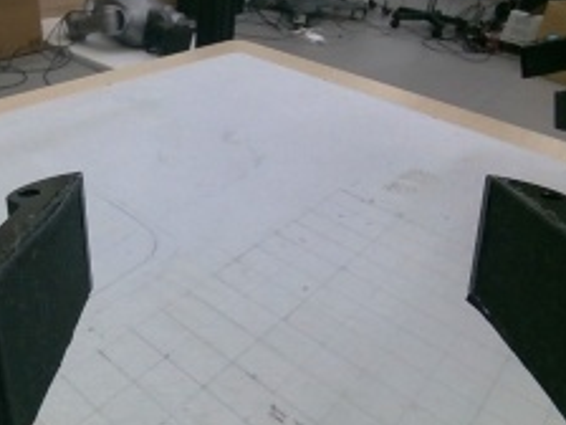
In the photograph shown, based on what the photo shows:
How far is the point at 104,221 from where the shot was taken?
1.081 feet

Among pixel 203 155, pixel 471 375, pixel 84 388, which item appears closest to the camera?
pixel 84 388

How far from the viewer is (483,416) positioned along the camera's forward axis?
253 mm

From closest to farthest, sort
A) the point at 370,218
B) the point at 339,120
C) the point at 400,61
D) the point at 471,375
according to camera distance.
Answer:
the point at 471,375
the point at 370,218
the point at 339,120
the point at 400,61

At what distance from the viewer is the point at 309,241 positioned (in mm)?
343

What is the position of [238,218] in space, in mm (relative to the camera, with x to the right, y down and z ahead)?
(-29, 4, 351)

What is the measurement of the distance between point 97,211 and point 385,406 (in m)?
0.20

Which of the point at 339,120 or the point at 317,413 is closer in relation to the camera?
the point at 317,413

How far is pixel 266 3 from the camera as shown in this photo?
3604 millimetres

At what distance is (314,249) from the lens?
33.7cm

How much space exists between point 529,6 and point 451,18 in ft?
1.36

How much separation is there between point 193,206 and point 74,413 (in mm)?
165

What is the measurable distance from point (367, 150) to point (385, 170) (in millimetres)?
35

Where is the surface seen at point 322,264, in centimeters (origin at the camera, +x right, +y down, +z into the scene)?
(2.2, 3.0, 32.6)

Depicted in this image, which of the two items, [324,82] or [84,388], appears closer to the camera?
[84,388]

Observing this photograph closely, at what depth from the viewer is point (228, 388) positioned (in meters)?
0.24

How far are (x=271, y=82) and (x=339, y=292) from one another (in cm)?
32.6

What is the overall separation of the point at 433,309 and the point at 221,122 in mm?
250

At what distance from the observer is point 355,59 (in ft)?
9.46

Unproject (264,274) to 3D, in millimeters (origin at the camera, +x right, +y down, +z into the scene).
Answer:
(-11, 34, 310)

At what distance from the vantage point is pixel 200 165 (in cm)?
40.4

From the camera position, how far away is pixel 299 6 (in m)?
3.46

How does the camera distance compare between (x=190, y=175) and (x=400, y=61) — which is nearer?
(x=190, y=175)
